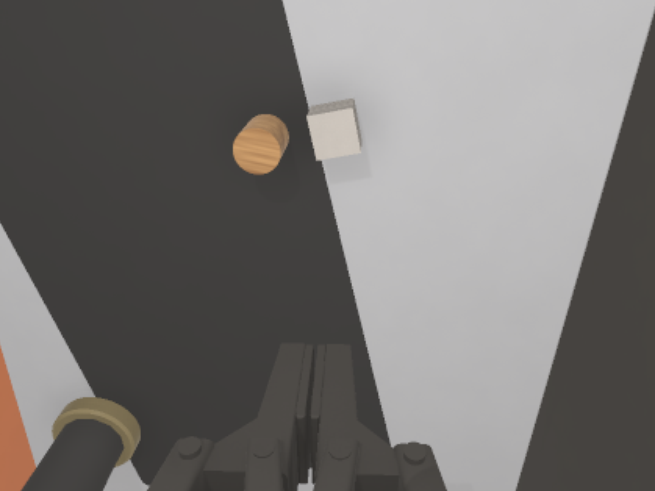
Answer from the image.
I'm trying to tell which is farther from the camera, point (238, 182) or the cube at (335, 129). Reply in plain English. Measured from the camera, the farther of point (238, 182) and the cube at (335, 129) is point (238, 182).
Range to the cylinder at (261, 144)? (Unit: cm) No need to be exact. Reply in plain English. The camera sees the cylinder at (261, 144) at a depth of 39cm.
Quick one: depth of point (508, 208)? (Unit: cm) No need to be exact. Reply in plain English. By my estimate, point (508, 208) is 44cm from the camera.
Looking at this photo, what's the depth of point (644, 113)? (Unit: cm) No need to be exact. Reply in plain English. Along the camera's viewing axis, point (644, 113) is 88cm out.
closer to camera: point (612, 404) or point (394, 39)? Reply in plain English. Point (612, 404) and point (394, 39) differ in depth, and the closer of them is point (394, 39).
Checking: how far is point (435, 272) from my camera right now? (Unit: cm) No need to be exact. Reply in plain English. The camera is separated from point (435, 272) by 48cm.
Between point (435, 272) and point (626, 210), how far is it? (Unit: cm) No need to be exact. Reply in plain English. From point (626, 210) to point (435, 272) it is 63cm.
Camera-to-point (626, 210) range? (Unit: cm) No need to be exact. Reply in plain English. Measured from the camera, point (626, 210) is 92cm away.
